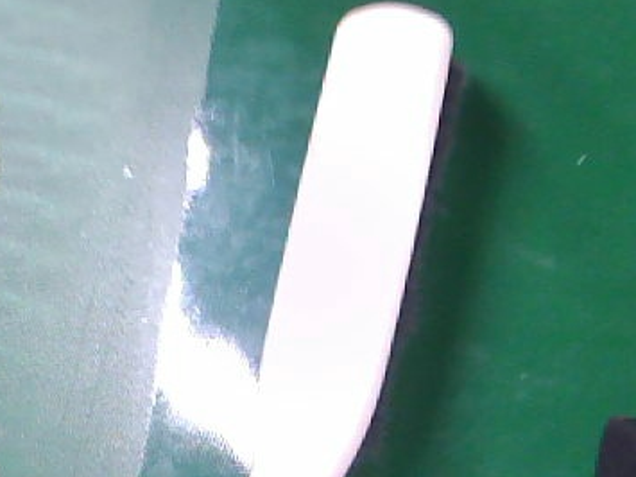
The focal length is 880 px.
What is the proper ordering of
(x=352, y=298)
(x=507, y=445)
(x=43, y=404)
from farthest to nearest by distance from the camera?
1. (x=43, y=404)
2. (x=507, y=445)
3. (x=352, y=298)

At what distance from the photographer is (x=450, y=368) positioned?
30.6cm

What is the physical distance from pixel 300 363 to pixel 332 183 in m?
0.056

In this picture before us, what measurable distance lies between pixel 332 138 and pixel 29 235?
13.9 cm

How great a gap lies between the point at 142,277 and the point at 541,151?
153 millimetres

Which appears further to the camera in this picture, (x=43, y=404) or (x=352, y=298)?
(x=43, y=404)

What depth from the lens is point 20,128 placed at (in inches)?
13.99

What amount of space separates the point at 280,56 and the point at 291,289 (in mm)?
115

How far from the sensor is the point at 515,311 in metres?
0.305

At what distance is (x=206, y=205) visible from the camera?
0.334 metres

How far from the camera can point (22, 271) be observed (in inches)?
13.44

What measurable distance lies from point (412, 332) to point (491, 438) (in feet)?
0.145

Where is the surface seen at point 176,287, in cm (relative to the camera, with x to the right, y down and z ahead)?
(-5.3, 1.8, 32.8)

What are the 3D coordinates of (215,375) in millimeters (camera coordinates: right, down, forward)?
(-37, 50, 319)

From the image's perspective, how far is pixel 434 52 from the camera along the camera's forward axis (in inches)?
10.75

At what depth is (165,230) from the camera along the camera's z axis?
0.334 meters

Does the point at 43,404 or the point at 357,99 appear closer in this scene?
the point at 357,99

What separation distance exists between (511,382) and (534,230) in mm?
53

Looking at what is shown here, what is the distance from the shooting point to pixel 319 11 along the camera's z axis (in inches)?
13.57

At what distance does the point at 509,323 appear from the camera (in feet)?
1.001

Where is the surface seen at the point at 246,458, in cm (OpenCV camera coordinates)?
(-2.5, 7.8, 31.0)

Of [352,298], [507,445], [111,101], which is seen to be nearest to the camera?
[352,298]

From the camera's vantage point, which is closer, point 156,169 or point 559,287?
point 559,287
